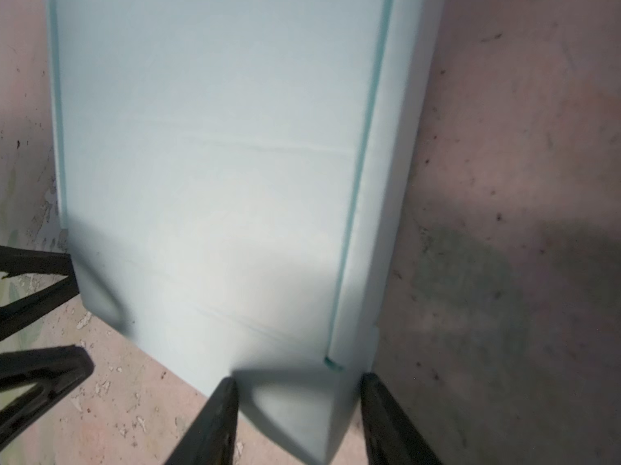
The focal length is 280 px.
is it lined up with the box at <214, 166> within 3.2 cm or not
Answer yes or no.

No

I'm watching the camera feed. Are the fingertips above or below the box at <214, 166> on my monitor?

Below

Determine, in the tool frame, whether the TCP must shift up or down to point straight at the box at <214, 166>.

up

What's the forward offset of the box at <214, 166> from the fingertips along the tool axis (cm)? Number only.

2

